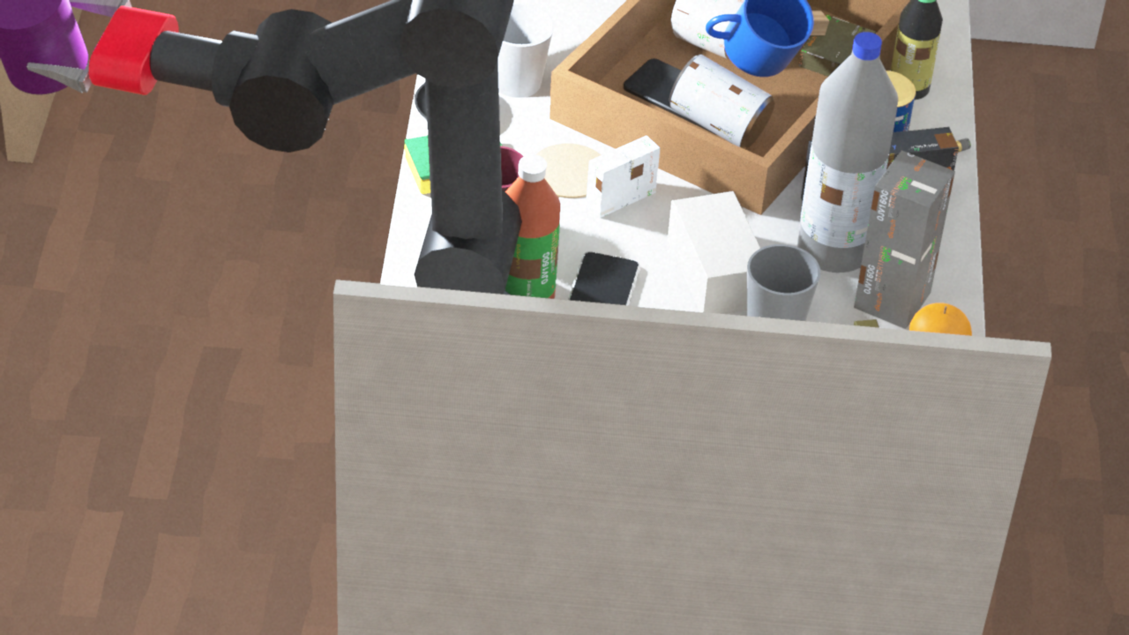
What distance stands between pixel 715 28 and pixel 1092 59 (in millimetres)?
1680

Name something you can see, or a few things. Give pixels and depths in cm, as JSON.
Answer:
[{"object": "coaster", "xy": [568, 168], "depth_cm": 328.6}, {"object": "mug", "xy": [764, 34], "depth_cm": 337.8}]

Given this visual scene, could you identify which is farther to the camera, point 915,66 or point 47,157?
point 47,157

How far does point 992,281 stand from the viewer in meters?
4.47

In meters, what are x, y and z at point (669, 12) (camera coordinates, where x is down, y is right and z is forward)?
(-0.392, 0.135, 3.512)

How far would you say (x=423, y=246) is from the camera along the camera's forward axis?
294.1cm

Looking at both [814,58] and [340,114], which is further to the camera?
[340,114]

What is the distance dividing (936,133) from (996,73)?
166.8cm

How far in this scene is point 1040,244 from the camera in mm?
4540

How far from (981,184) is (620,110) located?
1506 mm

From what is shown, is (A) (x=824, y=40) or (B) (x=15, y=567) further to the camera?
(B) (x=15, y=567)

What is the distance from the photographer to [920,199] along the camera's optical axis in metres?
3.00

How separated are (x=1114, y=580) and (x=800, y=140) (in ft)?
3.63

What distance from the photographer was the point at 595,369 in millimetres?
2768

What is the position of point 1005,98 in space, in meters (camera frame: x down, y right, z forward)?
(-0.385, 0.776, 4.806)

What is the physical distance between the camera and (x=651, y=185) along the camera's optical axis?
3.25 metres

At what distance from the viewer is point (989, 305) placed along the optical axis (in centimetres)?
443.0

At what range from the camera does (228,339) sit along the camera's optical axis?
4289 mm
